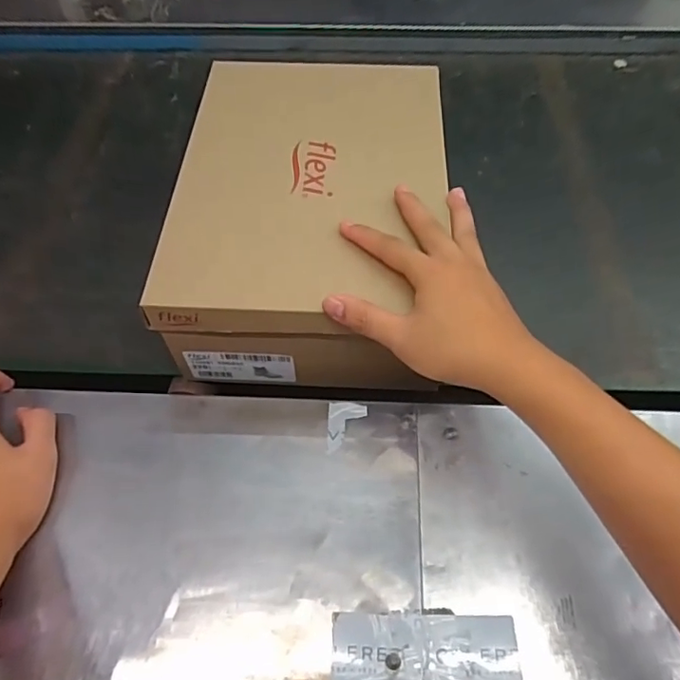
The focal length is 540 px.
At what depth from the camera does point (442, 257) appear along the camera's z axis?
415 mm

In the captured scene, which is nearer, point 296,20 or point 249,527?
point 249,527

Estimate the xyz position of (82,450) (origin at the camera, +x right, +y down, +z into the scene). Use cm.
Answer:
(-22.2, 9.5, 46.4)

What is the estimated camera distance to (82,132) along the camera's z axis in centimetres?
75.6

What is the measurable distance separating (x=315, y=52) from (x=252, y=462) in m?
0.69

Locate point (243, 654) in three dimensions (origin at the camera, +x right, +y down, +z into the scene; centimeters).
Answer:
(-6.9, 22.5, 38.5)

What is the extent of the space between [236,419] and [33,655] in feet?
0.74

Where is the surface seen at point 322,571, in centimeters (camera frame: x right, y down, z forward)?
(-1.3, 17.6, 41.1)

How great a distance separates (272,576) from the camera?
410mm

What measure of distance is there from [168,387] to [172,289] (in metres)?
0.15

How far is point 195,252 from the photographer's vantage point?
45.4 cm

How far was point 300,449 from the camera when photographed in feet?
1.49

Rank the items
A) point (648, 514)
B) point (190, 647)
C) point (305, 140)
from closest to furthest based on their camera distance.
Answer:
point (648, 514) → point (190, 647) → point (305, 140)

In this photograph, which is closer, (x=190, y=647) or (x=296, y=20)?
(x=190, y=647)

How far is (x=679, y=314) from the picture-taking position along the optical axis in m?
0.57

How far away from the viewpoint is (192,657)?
1.264 ft

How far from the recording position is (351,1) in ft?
2.79

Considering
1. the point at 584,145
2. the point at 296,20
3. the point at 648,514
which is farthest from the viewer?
the point at 296,20

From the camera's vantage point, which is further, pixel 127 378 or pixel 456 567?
pixel 127 378

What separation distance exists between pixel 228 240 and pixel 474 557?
1.071 ft

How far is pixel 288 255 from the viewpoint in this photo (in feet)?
1.52

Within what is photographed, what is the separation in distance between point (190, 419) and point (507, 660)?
1.014 feet

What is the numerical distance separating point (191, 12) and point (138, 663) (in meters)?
0.89
